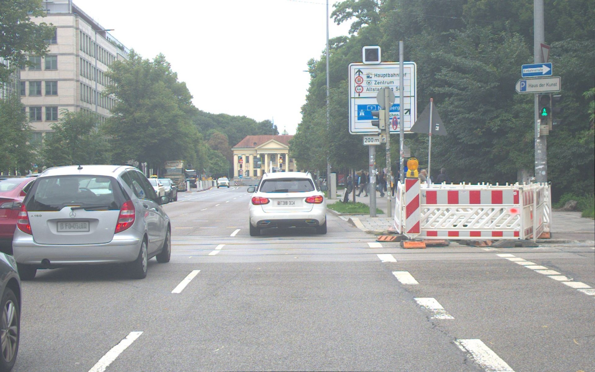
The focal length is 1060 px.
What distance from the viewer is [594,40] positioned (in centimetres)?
4054

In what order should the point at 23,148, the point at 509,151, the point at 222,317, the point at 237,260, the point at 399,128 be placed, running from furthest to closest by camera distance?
the point at 23,148 > the point at 509,151 > the point at 399,128 > the point at 237,260 > the point at 222,317

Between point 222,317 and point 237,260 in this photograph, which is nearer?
point 222,317

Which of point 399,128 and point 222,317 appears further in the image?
point 399,128

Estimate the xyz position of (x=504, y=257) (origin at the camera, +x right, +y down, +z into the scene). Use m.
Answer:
(3.51, 1.25, 17.79)

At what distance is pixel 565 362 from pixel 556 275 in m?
6.47

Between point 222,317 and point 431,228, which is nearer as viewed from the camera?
point 222,317

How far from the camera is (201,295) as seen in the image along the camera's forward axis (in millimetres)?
12756

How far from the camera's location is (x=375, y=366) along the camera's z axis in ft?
27.2

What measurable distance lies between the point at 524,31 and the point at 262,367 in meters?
37.1

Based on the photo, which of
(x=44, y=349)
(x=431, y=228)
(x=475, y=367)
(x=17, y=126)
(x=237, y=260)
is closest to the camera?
(x=475, y=367)

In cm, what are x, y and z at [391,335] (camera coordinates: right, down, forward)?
(90, 142, 992)

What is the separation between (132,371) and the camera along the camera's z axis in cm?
796

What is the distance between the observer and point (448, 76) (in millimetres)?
40059

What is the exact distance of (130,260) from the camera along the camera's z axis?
13625mm

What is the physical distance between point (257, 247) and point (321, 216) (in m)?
2.66

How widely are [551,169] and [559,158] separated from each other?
0.70m

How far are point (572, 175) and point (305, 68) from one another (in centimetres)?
1034

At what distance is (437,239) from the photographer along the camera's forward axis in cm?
1986

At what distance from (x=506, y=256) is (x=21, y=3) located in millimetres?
29045

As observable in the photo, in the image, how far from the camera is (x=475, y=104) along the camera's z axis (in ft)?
135

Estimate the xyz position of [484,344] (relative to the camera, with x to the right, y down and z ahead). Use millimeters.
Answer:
(1651, 1406, 9274)

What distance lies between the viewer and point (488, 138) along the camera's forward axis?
134ft
